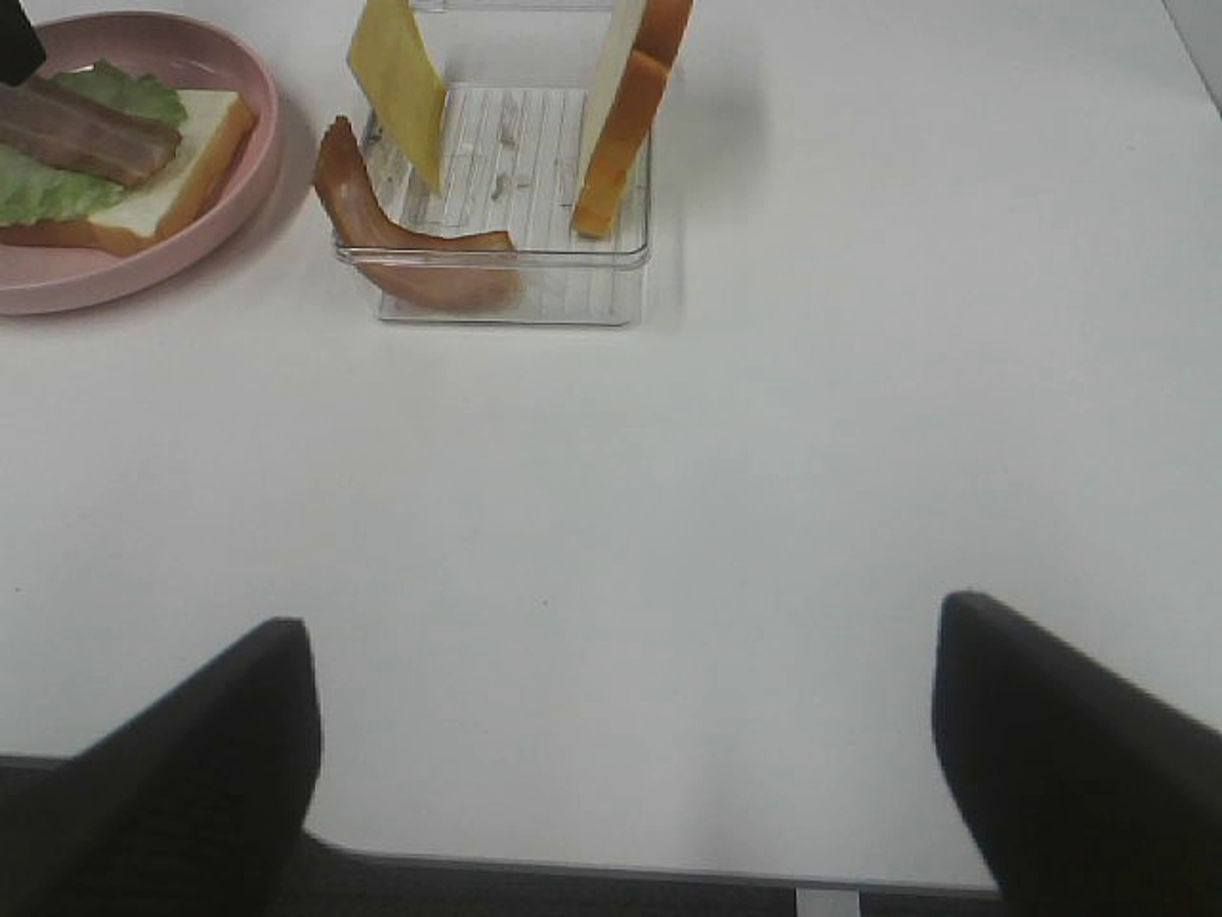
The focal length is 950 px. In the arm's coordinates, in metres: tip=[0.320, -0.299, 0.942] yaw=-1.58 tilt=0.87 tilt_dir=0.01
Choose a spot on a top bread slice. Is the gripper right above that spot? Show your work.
Top bread slice: at (638, 56)
Spot straight below the gripper: (605, 843)
Offset right in the picture: about 0.012 m
Offset up in the picture: about 0.280 m
Picture right, in the arm's axes = (cos(yaw), sin(yaw)) = (cos(-1.58), sin(-1.58)) = (-0.009, -1.000)
Picture up, in the arm's axes = (-sin(yaw), cos(yaw)) = (1.000, -0.009)
Move = offset right * picture right + offset up * picture up = 0.012 * (-0.009, -1.000) + 0.280 * (1.000, -0.009) = (0.280, -0.015) m
New position = tip + move = (0.320, -0.299) + (0.280, -0.015) = (0.600, -0.314) m
Length of the move = sqrt(0.280^2 + (-0.015)^2) = 0.280 m
Lined up (within 0.02 m)? 0.280 >= 0.02, so no
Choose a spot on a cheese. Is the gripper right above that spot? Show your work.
Cheese: at (388, 56)
Spot straight below the gripper: (605, 843)
Offset right in the picture: about -0.103 m
Offset up in the picture: about 0.340 m
Picture right, in the arm's axes = (cos(yaw), sin(yaw)) = (cos(-1.58), sin(-1.58)) = (-0.009, -1.000)
Picture up, in the arm's axes = (-sin(yaw), cos(yaw)) = (1.000, -0.009)
Move = offset right * picture right + offset up * picture up = -0.103 * (-0.009, -1.000) + 0.340 * (1.000, -0.009) = (0.341, 0.100) m
New position = tip + move = (0.320, -0.299) + (0.341, 0.100) = (0.661, -0.199) m
Length of the move = sqrt(0.341^2 + 0.100^2) = 0.355 m
Lined up (within 0.02 m)? 0.355 >= 0.02, so no
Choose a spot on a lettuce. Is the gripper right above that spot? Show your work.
Lettuce: at (35, 191)
Spot straight below the gripper: (605, 843)
Offset right in the picture: about -0.261 m
Offset up in the picture: about 0.275 m
Picture right, in the arm's axes = (cos(yaw), sin(yaw)) = (cos(-1.58), sin(-1.58)) = (-0.009, -1.000)
Picture up, in the arm's axes = (-sin(yaw), cos(yaw)) = (1.000, -0.009)
Move = offset right * picture right + offset up * picture up = -0.261 * (-0.009, -1.000) + 0.275 * (1.000, -0.009) = (0.277, 0.259) m
New position = tip + move = (0.320, -0.299) + (0.277, 0.259) = (0.597, -0.040) m
Length of the move = sqrt(0.277^2 + 0.259^2) = 0.379 m
Lined up (within 0.02 m)? 0.379 >= 0.02, so no
